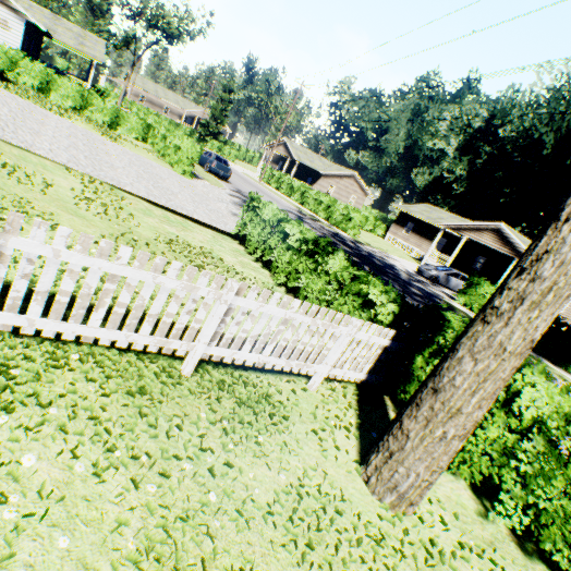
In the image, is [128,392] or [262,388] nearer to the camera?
[128,392]

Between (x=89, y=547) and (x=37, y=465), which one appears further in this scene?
(x=37, y=465)

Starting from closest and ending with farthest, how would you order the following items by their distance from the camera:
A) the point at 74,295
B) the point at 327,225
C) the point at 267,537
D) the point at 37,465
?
the point at 37,465, the point at 267,537, the point at 74,295, the point at 327,225

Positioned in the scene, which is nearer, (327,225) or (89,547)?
(89,547)

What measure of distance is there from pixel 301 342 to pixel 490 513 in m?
3.51

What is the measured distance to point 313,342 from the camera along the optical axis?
568 cm

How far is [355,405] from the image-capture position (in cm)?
646

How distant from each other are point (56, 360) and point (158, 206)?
30.1 feet

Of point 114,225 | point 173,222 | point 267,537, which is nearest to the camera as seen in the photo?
point 267,537

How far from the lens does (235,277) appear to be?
31.1 feet

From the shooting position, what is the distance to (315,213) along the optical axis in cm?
3670

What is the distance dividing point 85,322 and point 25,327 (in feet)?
3.02

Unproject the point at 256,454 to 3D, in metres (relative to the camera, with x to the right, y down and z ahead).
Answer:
(-0.36, 2.01, 4.22)

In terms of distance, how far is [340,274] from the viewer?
853cm

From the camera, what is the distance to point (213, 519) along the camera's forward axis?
319cm

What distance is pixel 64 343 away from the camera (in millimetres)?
3829

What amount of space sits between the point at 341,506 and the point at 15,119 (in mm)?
14838

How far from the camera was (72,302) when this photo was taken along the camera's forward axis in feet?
14.6

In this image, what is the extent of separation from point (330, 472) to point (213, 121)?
64.3 metres

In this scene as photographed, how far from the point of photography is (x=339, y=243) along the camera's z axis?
24.9 meters

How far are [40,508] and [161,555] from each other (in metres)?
0.95

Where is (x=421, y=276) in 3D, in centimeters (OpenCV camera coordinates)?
(1093, -85, 2901)

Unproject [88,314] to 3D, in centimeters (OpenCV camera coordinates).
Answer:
(-258, 37, 442)
